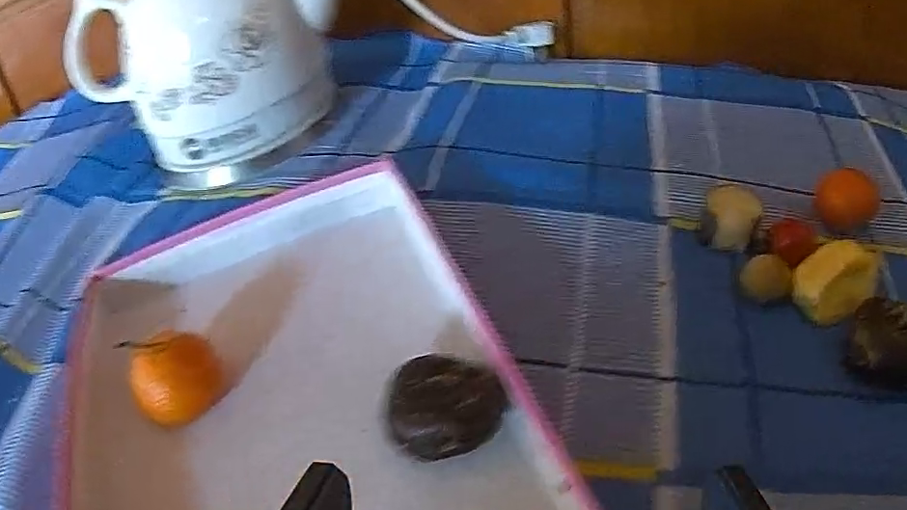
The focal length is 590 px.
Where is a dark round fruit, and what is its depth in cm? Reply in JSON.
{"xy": [445, 408], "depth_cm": 20.1}
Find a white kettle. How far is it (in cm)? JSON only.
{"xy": [221, 64], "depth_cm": 30.9}
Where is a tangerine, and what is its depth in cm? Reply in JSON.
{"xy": [175, 377], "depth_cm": 21.2}
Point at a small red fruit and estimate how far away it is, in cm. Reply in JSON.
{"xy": [792, 239], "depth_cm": 27.9}
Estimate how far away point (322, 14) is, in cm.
34.9
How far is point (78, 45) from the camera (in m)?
0.309
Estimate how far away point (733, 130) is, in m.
0.381
